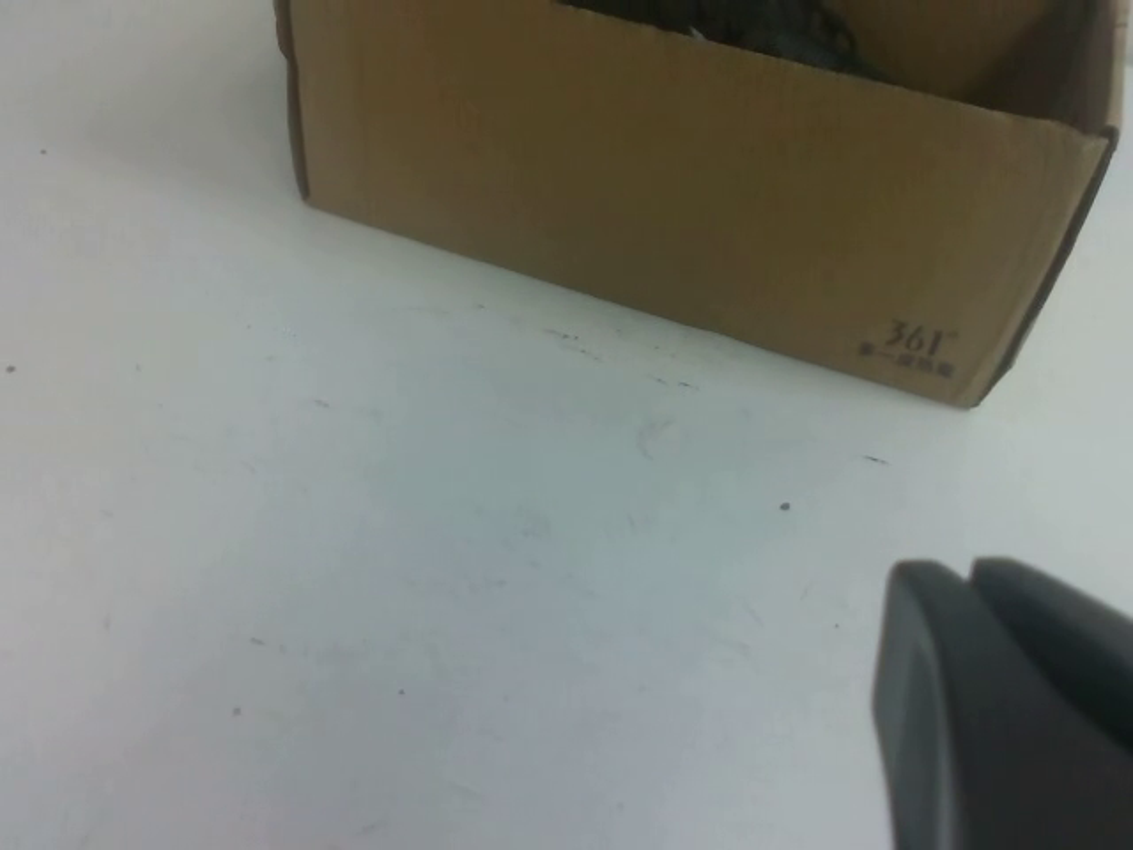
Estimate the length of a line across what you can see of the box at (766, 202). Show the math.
Real size: about 32.9 cm
Opposite edges: (310, 202), (1091, 202)
Size in the image = 1091 - 310 = 781 px
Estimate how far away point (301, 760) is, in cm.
30.4
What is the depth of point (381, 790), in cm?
29.9
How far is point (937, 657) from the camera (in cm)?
9.5
